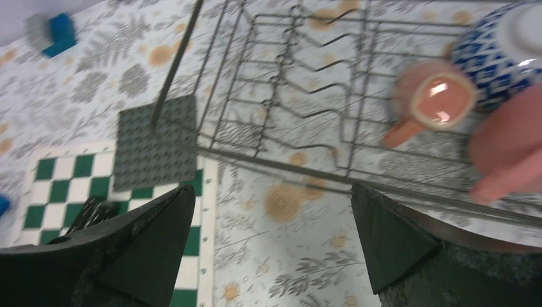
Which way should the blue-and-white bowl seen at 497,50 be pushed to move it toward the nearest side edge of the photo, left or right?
right

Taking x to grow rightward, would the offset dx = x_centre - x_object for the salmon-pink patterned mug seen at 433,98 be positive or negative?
negative

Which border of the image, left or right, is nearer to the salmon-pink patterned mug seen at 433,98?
right

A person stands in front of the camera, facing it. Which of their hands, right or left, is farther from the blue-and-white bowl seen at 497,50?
right

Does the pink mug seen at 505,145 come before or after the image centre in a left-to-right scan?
after

